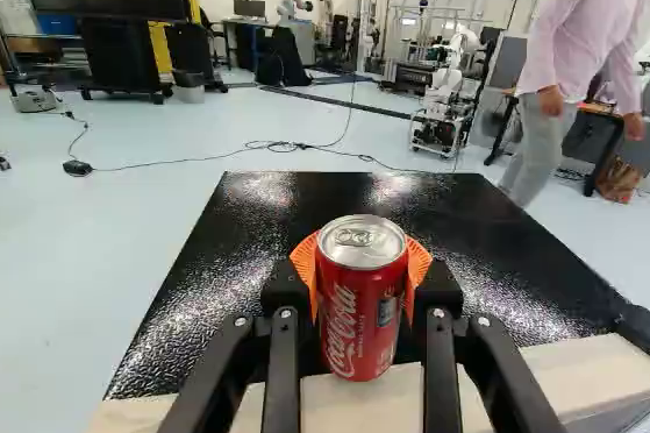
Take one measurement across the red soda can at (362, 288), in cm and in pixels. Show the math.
Actual size: about 11.3 cm
Endpoints: (362, 215), (362, 381)
Size in the image = 381 - 215 = 166 px
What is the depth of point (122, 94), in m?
3.58
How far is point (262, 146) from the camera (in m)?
2.61
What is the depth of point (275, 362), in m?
0.10
